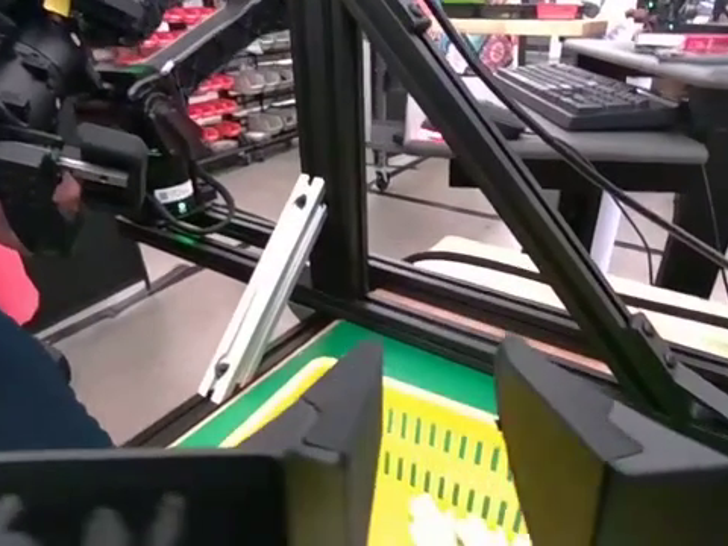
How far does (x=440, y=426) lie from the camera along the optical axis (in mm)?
201

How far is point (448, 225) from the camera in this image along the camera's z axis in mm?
2082

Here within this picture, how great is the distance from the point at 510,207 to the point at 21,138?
0.962 feet

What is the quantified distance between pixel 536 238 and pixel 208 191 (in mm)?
352

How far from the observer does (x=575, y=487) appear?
0.223 ft

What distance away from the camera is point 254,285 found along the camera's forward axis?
0.996 ft

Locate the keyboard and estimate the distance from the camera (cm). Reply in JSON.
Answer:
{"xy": [578, 94], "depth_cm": 59.9}

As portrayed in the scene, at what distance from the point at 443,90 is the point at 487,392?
165mm

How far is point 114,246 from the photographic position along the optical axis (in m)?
1.898

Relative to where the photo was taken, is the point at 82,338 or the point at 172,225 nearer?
the point at 172,225

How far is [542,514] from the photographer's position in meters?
0.080

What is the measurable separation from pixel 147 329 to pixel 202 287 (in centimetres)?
31.5

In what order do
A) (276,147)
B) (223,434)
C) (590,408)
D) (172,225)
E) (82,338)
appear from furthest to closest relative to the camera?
(276,147) → (82,338) → (172,225) → (223,434) → (590,408)

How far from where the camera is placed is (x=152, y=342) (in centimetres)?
169.5

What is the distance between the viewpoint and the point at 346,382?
81 mm

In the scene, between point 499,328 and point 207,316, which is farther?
point 207,316

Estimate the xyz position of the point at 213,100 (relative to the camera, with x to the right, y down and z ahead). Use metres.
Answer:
(-0.827, -0.951, 2.783)

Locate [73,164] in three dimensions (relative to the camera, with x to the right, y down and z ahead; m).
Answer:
(-0.175, -0.066, 0.310)
